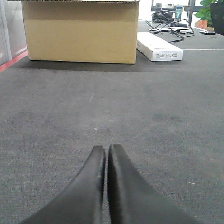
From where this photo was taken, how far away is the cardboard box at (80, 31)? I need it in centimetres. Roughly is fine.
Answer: 93 centimetres
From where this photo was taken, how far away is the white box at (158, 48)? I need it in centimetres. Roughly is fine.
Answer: 106 centimetres
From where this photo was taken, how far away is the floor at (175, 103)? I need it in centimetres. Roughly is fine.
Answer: 62 centimetres
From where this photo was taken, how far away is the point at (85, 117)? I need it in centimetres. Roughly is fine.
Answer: 54 centimetres
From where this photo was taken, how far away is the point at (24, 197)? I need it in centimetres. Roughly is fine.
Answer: 32 centimetres
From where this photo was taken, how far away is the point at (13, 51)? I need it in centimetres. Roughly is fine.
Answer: 110 centimetres
